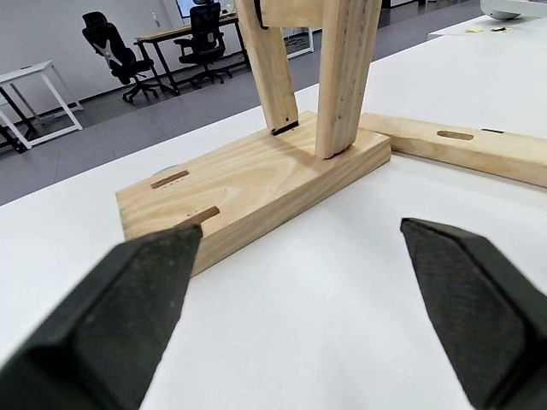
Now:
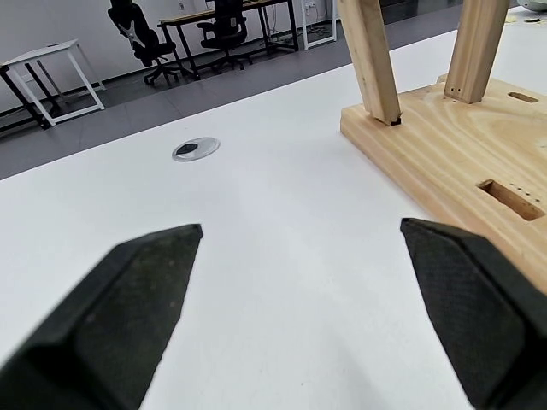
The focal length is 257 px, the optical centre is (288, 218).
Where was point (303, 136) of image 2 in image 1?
hidden
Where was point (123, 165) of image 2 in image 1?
[96, 199]
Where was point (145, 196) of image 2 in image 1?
[119, 234]
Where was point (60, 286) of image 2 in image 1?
hidden
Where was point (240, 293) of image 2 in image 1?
[218, 340]
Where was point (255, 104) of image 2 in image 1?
[231, 127]
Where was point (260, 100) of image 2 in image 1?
[236, 122]
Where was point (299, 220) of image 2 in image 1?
[277, 253]
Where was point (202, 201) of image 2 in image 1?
hidden
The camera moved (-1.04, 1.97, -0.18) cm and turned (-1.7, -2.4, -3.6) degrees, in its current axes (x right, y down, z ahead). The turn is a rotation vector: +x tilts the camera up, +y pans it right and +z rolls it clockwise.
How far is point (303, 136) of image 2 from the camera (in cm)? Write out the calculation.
Match in image 1: hidden, so can't triangulate
Depth ~ 31.5 cm
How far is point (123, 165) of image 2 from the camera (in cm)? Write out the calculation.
Match in image 1: (96, 199)
Lens distortion: small
Without the rotation = (96, 199) rotated by (1.7, 2.4, 3.6) degrees = (113, 181)
Shift in y = 181 - 165 = 16 px
Pixels from centre = 181 - 218 = -37 px
Depth = (focal length * move down - pixels from centre * move ahead) / shift = (257 * 1.97 - (-37) * (-0.18)) / 16 = (506.29 - 6.66) / 16 = 499.63 / 16 = 31.2 cm
